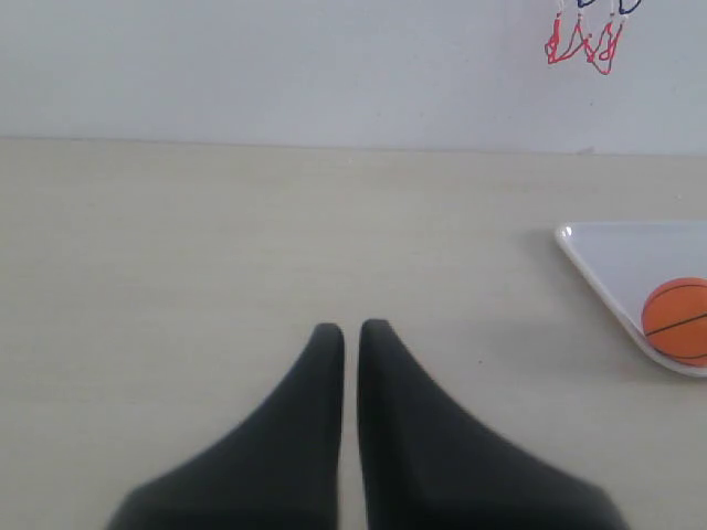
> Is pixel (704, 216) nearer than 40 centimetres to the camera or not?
no
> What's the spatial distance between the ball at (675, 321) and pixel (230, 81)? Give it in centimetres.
Around 51.7 centimetres.
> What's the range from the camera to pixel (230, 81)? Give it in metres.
About 0.649 metres.
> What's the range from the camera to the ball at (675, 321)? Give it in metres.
The camera is 0.382 metres from the ball at (675, 321).
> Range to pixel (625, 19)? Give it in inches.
24.3 inches or so.
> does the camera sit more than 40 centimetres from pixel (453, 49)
yes
